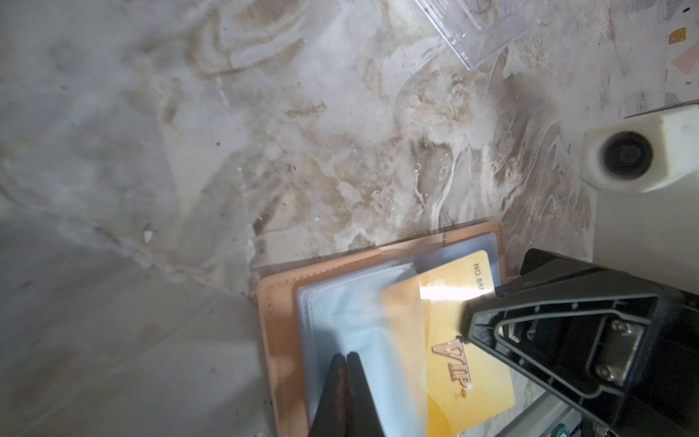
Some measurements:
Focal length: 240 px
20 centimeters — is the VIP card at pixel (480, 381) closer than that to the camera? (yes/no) yes
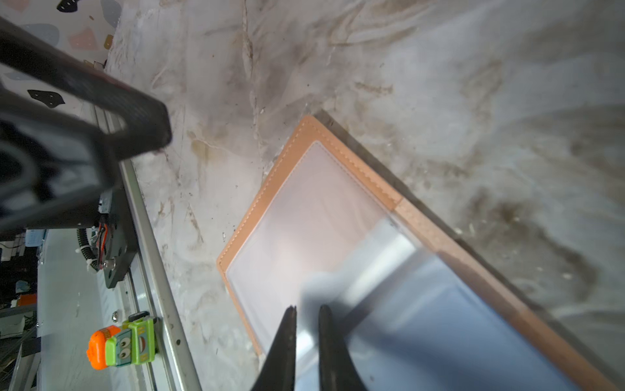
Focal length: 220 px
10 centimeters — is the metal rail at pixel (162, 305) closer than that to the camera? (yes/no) no
